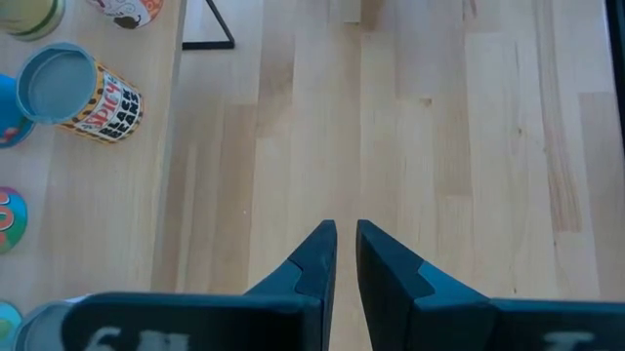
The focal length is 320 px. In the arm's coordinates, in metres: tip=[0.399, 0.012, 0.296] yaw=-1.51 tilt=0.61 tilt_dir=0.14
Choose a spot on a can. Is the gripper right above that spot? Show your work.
Can: pixel (74, 96)
Spot straight below the gripper: (337, 254)
Error right in the picture ≈ -0.199 m
Error up in the picture ≈ 0.111 m
Picture right, in the arm's axes = (cos(yaw), sin(yaw)) = (cos(-1.51), sin(-1.51)) = (0.061, -0.998)
Picture up, in the arm's axes = (-sin(yaw), cos(yaw)) = (0.998, 0.061)
Move = error right × picture right + error up × picture up = -0.199 × (0.061, -0.998) + 0.111 × (0.998, 0.061) = (0.099, 0.205) m
Target = tip + move = (0.399, 0.012) + (0.099, 0.205) = (0.498, 0.217) m
Length of the move = √(0.099² + 0.205²) = 0.228 m
Lined up (within 0.02 m)? 0.228 ≥ 0.02, so no
